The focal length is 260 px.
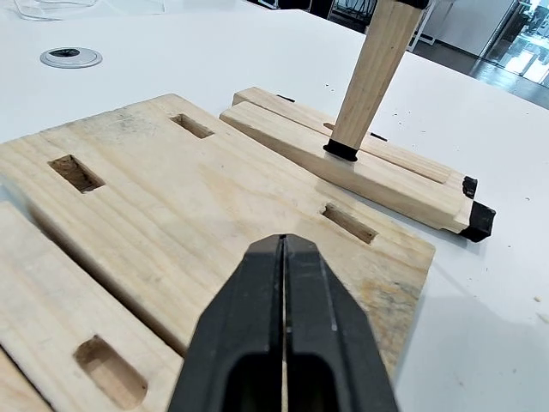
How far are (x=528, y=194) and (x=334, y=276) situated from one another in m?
0.33

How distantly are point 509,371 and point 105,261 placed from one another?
0.22 m

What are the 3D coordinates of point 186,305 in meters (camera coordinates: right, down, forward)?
(-0.039, 0.034, 0.109)

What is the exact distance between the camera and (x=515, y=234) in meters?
0.23

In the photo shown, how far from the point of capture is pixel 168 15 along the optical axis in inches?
17.74

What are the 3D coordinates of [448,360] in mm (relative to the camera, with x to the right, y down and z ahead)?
(91, 74, 142)

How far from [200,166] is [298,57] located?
1.194ft

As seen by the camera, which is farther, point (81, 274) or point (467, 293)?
point (467, 293)

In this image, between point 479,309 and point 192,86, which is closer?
point 479,309

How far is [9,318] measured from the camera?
0.305 feet

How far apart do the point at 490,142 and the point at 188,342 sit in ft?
1.43

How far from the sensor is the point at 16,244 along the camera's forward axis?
0.364ft

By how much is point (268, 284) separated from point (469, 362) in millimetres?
144

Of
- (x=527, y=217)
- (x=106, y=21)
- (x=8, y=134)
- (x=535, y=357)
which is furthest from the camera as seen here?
(x=106, y=21)

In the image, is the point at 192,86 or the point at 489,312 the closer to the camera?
the point at 489,312

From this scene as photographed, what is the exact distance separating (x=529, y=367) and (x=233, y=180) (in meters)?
0.21

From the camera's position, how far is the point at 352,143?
204 mm

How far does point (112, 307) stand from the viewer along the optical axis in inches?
4.09

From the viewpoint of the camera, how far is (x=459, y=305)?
16.7cm

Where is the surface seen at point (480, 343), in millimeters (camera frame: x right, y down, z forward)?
(117, 70, 152)

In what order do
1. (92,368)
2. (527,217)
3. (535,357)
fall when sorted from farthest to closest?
(527,217), (535,357), (92,368)

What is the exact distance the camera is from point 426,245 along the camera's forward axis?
159 mm

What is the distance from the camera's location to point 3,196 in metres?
0.15
